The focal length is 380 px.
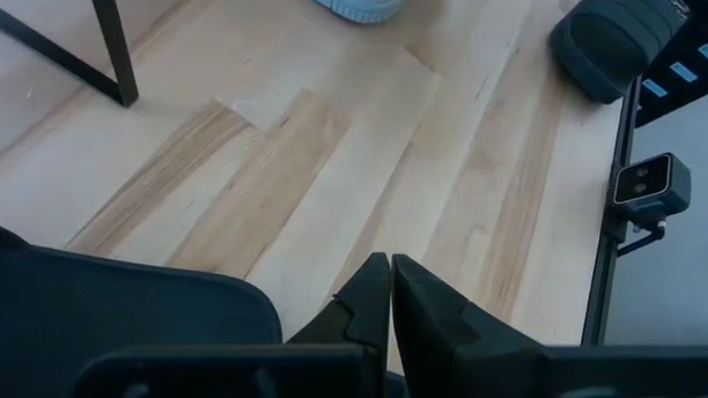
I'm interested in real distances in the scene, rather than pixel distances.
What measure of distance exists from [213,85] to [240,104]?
21 mm

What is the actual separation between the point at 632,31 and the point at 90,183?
447 millimetres

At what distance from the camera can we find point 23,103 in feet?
0.666

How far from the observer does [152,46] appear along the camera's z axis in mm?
241

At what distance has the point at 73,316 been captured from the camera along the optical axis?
0.164 meters

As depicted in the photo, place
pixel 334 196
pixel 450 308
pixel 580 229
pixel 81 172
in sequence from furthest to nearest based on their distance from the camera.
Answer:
pixel 580 229
pixel 334 196
pixel 81 172
pixel 450 308

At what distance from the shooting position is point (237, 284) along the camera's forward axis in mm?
187

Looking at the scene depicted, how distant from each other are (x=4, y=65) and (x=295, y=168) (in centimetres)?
16.7

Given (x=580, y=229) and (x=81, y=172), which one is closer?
(x=81, y=172)

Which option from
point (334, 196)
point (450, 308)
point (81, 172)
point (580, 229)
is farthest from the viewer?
point (580, 229)

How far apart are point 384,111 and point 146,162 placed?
169mm

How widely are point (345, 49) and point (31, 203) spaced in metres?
0.226

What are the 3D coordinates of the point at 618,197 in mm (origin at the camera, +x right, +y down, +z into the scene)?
(231, -2, 323)

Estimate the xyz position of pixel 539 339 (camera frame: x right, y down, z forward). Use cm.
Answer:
(13.6, 10.3, 27.0)

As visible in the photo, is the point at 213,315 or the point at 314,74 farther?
the point at 314,74

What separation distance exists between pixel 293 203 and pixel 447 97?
0.551 feet

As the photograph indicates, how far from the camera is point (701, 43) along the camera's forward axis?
0.577m

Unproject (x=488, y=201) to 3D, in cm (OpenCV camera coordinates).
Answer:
(10.7, 0.2, 29.6)

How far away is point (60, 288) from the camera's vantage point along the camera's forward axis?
165 millimetres

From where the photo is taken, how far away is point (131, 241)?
7.88 inches

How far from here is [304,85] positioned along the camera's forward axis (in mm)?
274

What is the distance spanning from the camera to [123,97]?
0.709 ft

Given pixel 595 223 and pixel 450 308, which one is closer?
pixel 450 308
